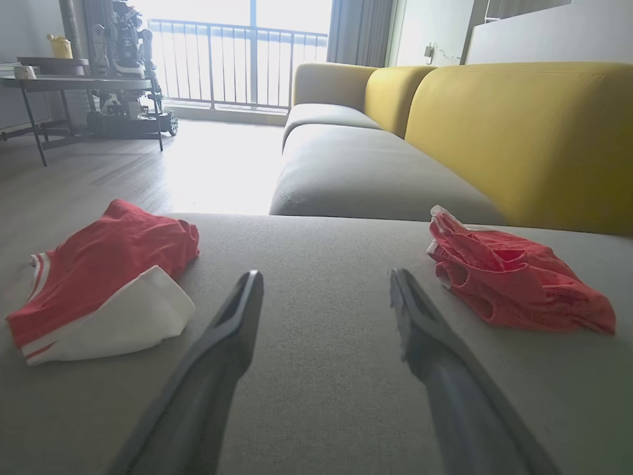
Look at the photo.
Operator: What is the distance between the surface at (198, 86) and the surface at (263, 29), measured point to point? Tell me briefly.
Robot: Straight-line distance, the surface at (198, 86) to the surface at (263, 29): 38.8 in.
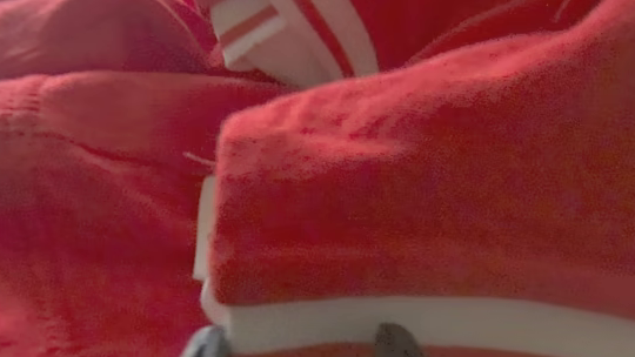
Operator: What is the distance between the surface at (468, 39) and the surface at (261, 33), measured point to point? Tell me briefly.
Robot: Straight-line distance, the surface at (468, 39) to the surface at (261, 33): 2.0 in.
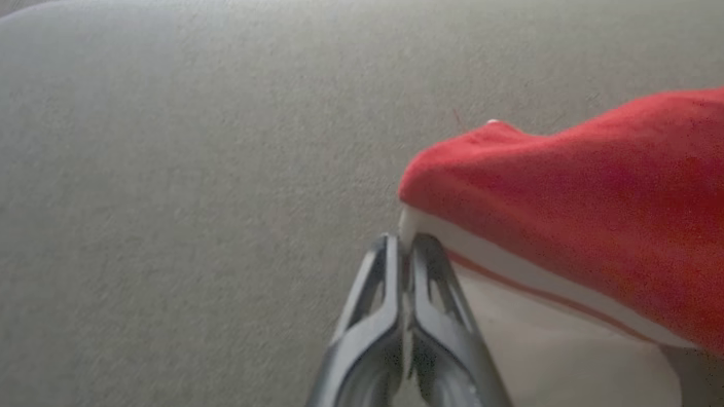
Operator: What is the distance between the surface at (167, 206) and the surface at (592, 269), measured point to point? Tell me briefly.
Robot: Straight-line distance, the surface at (167, 206) to the surface at (592, 269): 6.3 in.
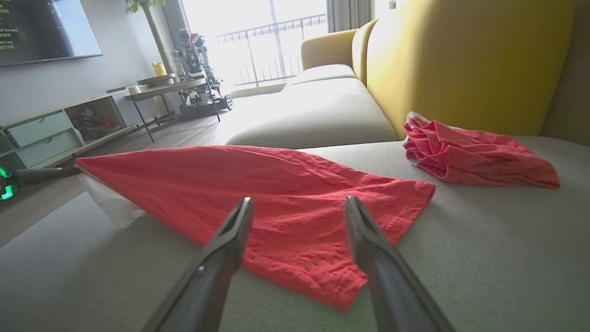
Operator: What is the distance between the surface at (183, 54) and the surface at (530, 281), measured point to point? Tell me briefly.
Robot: Straight-line distance, the surface at (183, 54) to the surface at (530, 281): 134.2 in.
